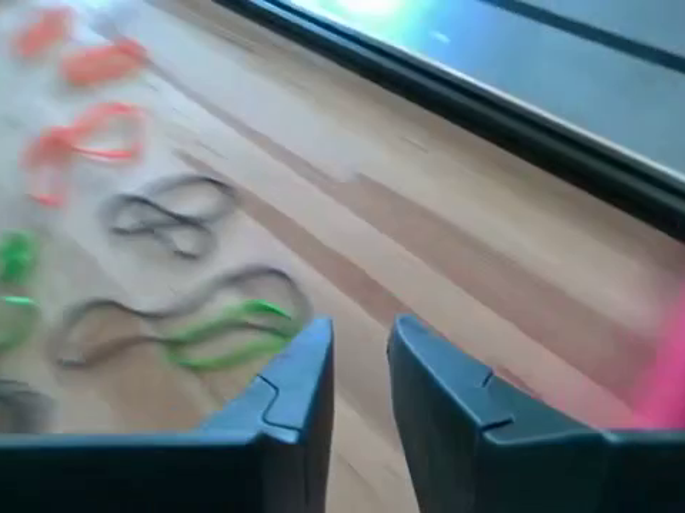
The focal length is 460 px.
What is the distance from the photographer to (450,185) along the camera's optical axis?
29.0 cm

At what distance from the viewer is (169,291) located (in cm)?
27.6

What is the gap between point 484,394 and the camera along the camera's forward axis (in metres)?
0.07

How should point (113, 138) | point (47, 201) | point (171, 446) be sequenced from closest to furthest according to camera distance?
1. point (171, 446)
2. point (47, 201)
3. point (113, 138)

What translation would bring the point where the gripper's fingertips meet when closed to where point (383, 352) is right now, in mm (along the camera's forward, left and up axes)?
(134, -15, -32)

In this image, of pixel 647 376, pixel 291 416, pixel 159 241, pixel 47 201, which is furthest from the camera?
pixel 47 201

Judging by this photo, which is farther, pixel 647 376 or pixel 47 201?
pixel 47 201

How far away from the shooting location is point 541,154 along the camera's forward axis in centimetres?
28.6

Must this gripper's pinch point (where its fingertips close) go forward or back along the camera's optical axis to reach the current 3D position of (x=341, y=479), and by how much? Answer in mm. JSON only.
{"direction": "forward", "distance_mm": 106}

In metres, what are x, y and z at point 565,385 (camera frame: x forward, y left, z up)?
(0.225, -0.107, -0.062)

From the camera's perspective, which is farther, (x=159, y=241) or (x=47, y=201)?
(x=47, y=201)

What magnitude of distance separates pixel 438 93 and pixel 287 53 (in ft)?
0.45

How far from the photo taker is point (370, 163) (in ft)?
1.01

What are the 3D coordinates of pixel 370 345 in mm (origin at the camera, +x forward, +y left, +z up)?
(246, -14, -47)

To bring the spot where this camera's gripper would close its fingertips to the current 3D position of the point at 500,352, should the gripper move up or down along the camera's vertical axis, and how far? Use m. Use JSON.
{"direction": "down", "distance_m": 0.030}

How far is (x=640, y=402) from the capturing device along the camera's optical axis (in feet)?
0.71

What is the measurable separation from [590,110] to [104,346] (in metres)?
0.34

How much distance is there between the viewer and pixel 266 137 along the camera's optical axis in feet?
1.08

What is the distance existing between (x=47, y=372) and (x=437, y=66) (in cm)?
31.3

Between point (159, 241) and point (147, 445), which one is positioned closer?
point (147, 445)

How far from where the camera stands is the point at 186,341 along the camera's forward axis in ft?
0.85

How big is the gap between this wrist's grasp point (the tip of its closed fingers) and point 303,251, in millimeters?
174

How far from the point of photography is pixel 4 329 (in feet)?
0.91

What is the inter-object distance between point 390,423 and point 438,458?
0.526ft

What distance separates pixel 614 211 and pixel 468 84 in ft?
0.39

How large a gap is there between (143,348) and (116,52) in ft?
0.96

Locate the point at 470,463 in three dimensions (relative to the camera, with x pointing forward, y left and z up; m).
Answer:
(0.062, -0.017, -0.028)
